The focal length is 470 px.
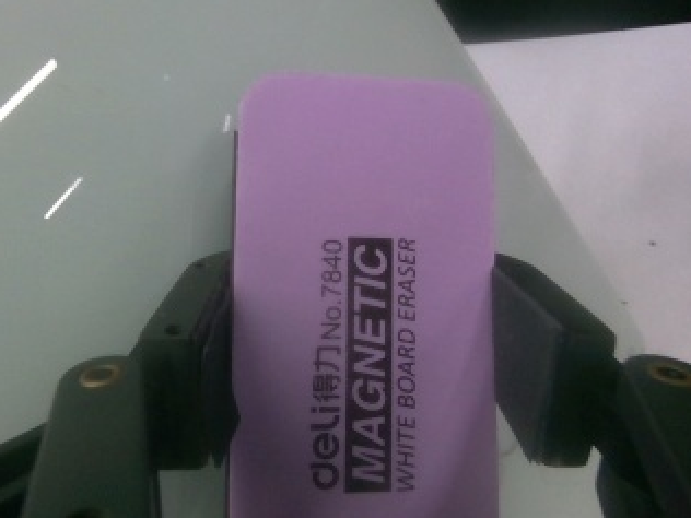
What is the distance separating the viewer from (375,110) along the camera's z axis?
3.39 inches

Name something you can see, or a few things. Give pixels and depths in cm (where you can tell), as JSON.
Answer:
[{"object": "eraser", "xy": [366, 267], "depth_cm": 8.3}, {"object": "board", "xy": [12, 267]}]

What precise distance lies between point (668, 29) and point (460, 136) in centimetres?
45.0

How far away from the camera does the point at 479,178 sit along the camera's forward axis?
89 mm

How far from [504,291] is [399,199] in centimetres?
2.4

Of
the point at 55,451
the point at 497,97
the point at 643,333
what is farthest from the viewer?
the point at 497,97

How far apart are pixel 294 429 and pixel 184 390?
2.2 centimetres

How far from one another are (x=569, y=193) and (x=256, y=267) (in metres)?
0.324

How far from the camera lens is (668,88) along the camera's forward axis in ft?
1.243

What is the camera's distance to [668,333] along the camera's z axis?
269 millimetres

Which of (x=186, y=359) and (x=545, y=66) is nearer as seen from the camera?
(x=186, y=359)

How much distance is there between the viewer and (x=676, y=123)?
0.356 meters

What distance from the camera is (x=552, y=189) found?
1.170 feet

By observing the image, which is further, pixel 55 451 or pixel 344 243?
pixel 344 243

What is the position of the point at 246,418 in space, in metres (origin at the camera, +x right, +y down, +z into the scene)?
(-0.016, 0.026, 0.076)

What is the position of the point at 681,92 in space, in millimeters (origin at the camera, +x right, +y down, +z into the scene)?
(250, -125, 372)

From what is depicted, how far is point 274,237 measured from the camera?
3.18 inches

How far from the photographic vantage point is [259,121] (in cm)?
8.3
